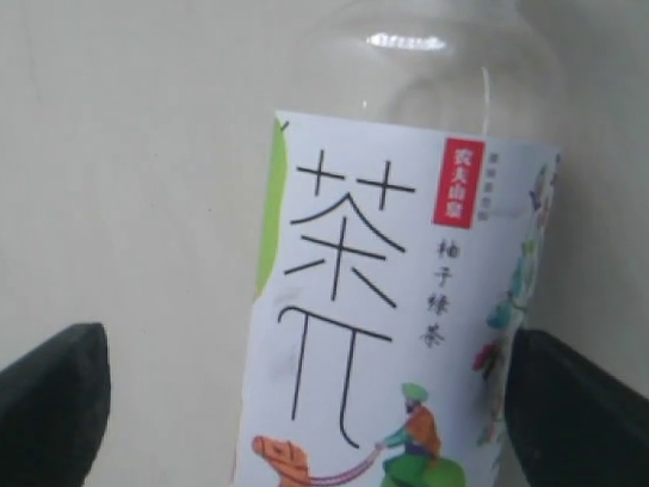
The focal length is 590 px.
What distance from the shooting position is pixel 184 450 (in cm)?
23.7

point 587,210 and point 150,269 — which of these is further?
point 150,269

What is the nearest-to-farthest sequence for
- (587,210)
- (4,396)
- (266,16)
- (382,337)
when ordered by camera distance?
(4,396) < (382,337) < (587,210) < (266,16)

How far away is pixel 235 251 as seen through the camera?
0.21 meters

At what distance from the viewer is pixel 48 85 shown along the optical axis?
251 mm

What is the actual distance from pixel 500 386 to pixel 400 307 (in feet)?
0.09

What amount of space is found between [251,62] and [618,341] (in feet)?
0.46

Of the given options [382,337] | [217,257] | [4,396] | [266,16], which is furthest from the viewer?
[217,257]

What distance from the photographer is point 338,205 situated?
0.12 m

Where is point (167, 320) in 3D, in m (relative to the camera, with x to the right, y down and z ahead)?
(-0.062, 0.030, 0.233)

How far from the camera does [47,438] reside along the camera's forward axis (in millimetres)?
93

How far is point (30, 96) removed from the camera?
25.8 cm

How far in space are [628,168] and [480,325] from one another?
0.212 feet

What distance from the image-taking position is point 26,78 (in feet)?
0.85

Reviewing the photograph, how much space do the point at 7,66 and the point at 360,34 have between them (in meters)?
0.21

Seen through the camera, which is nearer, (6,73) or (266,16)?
(266,16)

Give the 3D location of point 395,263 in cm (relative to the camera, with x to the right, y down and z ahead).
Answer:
(1.4, 0.4, 11.5)

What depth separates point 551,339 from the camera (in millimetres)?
113

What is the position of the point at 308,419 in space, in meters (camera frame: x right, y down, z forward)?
(-0.003, 0.037, 0.128)

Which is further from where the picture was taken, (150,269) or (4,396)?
(150,269)

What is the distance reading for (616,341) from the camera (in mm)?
155

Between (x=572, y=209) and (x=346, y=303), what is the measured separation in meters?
0.07

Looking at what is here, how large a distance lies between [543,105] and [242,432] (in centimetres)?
11.2
